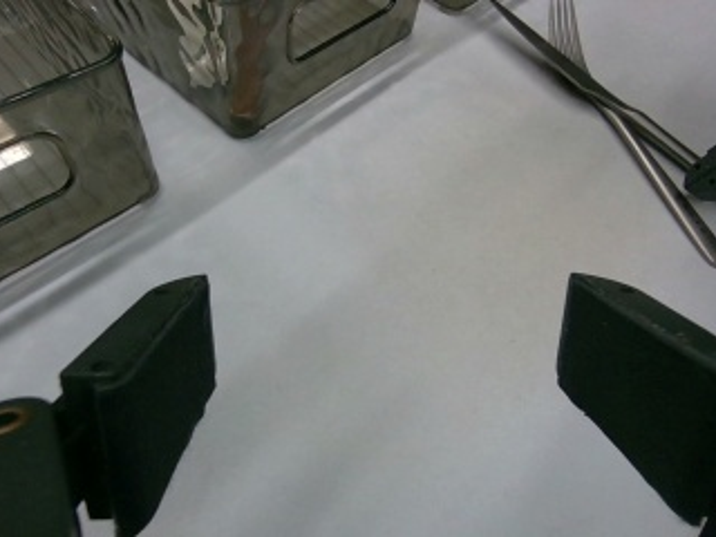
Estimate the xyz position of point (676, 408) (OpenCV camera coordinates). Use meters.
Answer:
(0.047, 0.021, 0.072)

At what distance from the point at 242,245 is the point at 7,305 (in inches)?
3.86

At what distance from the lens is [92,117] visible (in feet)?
0.571

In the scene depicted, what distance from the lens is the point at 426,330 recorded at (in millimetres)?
214

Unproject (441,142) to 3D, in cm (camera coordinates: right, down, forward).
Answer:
(4.7, -7.0, 27.2)

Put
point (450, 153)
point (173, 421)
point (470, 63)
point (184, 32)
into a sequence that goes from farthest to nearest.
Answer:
point (470, 63), point (450, 153), point (184, 32), point (173, 421)

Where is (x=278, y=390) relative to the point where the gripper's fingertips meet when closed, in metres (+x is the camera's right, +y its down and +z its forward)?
(-0.039, 0.041, 0.078)

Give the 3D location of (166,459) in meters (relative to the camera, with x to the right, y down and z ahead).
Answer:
(-0.031, 0.031, 0.077)

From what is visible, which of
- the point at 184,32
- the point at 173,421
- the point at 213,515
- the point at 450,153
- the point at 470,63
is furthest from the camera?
the point at 470,63

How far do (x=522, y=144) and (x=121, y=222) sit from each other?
217mm

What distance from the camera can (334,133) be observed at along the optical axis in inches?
10.42

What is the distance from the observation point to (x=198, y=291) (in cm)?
9.0

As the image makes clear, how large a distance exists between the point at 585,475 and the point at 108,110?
0.229 meters

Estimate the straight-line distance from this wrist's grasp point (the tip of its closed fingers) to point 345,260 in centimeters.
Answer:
11.3

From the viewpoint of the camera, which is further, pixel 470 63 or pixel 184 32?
pixel 470 63

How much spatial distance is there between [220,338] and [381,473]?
0.083 meters

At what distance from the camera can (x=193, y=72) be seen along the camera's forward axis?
0.778ft

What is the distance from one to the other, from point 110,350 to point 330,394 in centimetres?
13.2

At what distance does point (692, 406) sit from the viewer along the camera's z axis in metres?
0.070

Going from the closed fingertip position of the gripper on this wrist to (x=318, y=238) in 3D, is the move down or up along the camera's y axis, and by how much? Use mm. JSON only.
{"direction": "up", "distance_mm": 22}

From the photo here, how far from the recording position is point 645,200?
0.269 meters

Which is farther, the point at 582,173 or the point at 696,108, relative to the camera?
the point at 696,108

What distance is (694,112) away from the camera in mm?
312

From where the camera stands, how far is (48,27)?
0.221 m

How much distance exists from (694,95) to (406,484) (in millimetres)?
316

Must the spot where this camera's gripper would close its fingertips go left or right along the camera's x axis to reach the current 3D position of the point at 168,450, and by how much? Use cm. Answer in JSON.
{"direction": "left", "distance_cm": 3.8}
